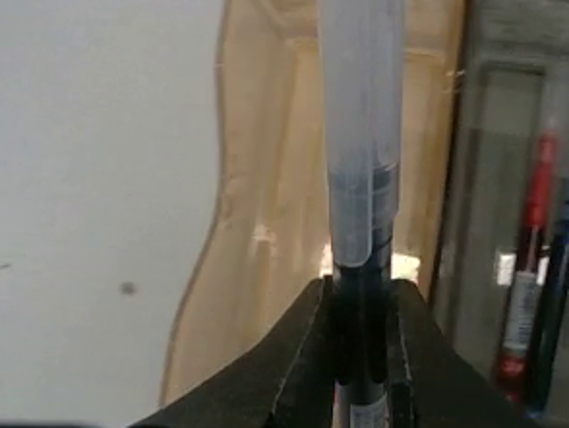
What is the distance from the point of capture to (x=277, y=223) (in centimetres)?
31.6

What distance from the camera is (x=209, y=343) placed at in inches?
11.11

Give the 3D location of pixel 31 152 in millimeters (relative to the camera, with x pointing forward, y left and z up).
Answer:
(343, 107, 27)

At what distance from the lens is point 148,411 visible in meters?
0.323

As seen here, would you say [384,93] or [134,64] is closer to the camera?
[384,93]

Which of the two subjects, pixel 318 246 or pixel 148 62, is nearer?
pixel 318 246

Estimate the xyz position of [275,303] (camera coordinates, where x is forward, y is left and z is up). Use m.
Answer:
(0.314, 0.003, -0.036)

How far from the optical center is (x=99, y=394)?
32.8 centimetres

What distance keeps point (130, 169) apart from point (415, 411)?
26.5 centimetres

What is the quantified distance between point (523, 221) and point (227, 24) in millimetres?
134

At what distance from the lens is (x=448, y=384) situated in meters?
0.090

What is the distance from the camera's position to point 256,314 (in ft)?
1.033

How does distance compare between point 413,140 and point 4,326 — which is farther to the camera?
point 4,326

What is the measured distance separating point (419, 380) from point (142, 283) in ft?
0.812

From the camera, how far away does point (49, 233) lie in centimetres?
33.8

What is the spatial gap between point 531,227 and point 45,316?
205mm

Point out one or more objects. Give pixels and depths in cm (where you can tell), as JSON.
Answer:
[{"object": "thin clear-capped pen", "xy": [360, 183]}, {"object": "amber bin", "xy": [260, 124], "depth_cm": 30.9}]

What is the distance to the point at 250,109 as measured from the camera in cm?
29.5
